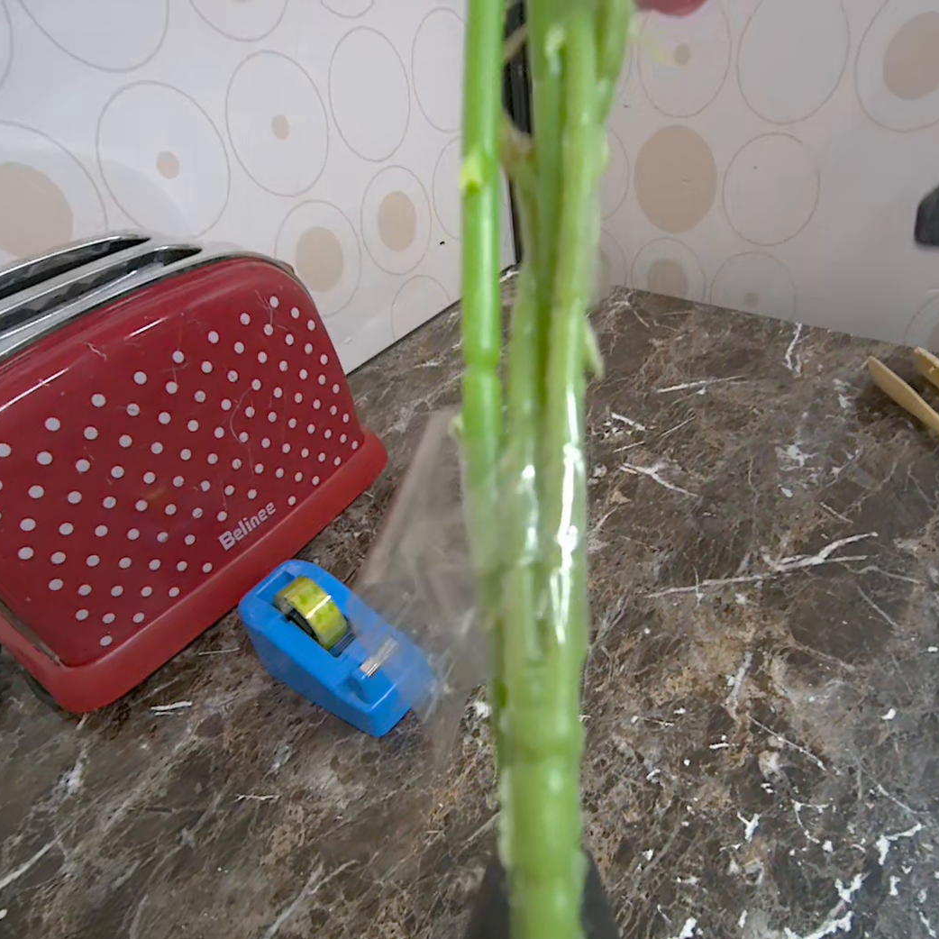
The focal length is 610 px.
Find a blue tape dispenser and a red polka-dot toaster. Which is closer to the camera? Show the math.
Blue tape dispenser: at (330, 647), depth ≈ 36.4 cm
Red polka-dot toaster: at (102, 414), depth ≈ 32.4 cm
Comparison: 32.4 < 36.4
Answer: red polka-dot toaster
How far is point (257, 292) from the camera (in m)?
0.380
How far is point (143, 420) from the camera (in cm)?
34.1
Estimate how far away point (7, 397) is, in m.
0.294
